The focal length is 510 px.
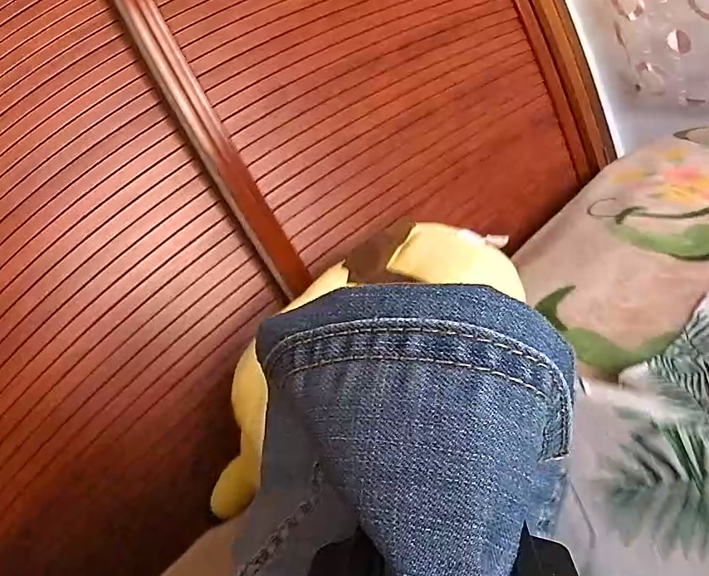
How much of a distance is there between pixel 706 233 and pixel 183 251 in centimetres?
74.5

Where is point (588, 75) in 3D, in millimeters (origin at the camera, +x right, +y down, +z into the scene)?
(849, -854, 1746)

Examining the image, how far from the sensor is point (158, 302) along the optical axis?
25.53 inches

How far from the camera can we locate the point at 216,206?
0.677 metres

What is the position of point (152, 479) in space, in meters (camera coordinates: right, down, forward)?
(-0.291, 0.252, 0.655)

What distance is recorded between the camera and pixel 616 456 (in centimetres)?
21.3

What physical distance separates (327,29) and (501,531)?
0.776 metres

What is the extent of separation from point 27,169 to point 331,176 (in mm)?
427

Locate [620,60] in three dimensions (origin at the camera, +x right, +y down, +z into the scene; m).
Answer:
(0.934, -0.897, 1.631)

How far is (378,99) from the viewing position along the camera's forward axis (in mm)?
781

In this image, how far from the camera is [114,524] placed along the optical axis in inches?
24.69

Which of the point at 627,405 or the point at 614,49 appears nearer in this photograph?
the point at 627,405

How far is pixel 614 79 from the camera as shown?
1.704 meters

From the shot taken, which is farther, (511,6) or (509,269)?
(511,6)

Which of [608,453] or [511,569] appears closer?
[511,569]

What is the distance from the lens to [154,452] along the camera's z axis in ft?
2.151

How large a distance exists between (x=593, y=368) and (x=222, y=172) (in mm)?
525

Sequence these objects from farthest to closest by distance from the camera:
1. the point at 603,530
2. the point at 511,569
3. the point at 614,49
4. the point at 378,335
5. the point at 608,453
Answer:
the point at 614,49 > the point at 608,453 > the point at 603,530 > the point at 378,335 > the point at 511,569

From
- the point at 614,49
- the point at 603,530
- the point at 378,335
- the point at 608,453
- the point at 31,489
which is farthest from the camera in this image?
the point at 614,49

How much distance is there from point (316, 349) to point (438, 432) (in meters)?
0.033

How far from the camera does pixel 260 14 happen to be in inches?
26.19

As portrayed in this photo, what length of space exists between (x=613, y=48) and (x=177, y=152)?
1683 mm

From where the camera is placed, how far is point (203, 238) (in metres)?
0.674
